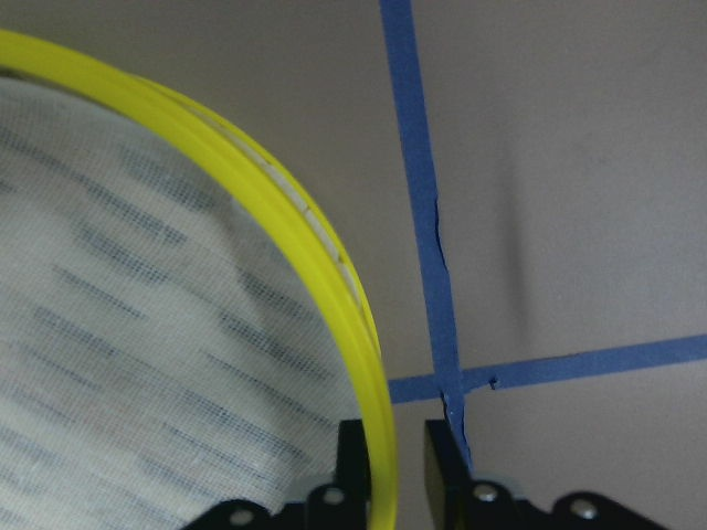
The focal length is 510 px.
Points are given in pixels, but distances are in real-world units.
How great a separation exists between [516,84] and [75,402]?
0.177 meters

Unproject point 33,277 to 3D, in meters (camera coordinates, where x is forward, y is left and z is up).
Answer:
(0.154, 0.099, -0.005)

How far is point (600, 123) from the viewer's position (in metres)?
0.172

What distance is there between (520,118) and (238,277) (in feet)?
0.349

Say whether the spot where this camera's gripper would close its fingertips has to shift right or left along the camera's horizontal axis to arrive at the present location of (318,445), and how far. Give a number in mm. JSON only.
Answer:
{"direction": "left", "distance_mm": 24}

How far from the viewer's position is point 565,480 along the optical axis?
0.198 metres

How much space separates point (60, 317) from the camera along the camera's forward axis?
0.516ft

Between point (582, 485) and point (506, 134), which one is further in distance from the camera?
point (582, 485)

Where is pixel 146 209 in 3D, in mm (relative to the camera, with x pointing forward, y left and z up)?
(148, 62, 15)

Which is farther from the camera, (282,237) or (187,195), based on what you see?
(187,195)

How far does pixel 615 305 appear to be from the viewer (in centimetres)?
18.4

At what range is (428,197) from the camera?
17.6 cm

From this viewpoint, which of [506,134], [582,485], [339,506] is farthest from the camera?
[582,485]

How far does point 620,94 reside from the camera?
17.0cm

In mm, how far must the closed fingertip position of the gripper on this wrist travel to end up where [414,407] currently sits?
33

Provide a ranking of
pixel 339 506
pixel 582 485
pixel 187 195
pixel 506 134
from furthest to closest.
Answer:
pixel 582 485 > pixel 506 134 > pixel 187 195 > pixel 339 506

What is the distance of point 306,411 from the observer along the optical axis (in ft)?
0.532

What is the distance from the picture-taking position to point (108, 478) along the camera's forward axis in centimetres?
16.9

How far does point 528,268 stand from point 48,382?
0.164 meters

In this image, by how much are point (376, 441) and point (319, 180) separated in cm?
8.7

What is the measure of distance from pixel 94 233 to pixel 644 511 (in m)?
0.225

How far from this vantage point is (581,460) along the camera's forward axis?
0.644ft

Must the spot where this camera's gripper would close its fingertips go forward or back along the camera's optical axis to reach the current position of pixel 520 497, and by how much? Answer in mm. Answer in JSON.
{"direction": "back", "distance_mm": 41}

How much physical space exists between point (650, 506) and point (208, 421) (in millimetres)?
174

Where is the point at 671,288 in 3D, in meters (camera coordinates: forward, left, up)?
(0.184, -0.112, -0.010)

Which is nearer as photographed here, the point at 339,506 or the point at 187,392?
the point at 339,506

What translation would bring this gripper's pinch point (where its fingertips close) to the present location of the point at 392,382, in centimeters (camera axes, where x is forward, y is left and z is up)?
(2.9, -0.1, 1.5)
